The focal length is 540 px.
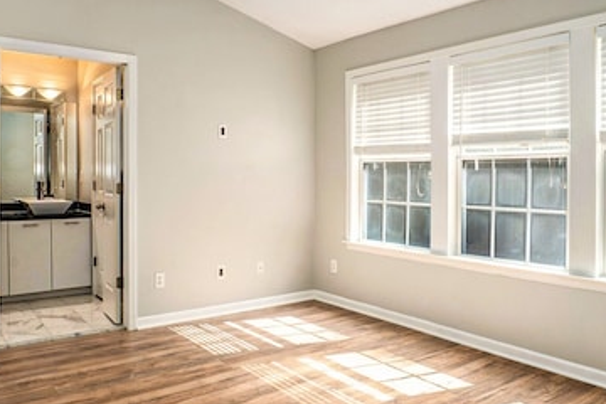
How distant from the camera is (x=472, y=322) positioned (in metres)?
4.11

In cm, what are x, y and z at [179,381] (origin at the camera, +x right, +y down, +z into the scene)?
(-78, 112, 345)

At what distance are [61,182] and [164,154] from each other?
2.38 meters

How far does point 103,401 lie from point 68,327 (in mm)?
1635

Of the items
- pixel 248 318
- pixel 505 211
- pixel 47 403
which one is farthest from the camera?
pixel 248 318

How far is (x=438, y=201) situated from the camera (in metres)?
4.35

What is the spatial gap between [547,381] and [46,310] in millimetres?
4278

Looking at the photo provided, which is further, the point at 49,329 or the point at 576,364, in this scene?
the point at 49,329

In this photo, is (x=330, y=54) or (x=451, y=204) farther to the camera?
(x=330, y=54)

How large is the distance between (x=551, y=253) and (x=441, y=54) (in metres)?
1.70

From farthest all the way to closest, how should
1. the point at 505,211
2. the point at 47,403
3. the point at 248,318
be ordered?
the point at 248,318, the point at 505,211, the point at 47,403

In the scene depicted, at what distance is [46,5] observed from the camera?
396cm

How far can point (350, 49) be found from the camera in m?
5.08

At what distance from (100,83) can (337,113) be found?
2283 mm

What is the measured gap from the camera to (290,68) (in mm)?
5349

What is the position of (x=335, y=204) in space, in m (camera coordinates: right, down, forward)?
(0.32, 0.02, 5.35)

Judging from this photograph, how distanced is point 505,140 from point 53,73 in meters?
4.97

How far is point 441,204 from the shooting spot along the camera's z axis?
4321 mm

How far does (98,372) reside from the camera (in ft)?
11.7

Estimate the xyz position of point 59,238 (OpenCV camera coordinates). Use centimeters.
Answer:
(-247, 36, 546)

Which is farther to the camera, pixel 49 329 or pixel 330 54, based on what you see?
pixel 330 54

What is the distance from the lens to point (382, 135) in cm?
484

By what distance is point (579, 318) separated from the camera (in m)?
3.46
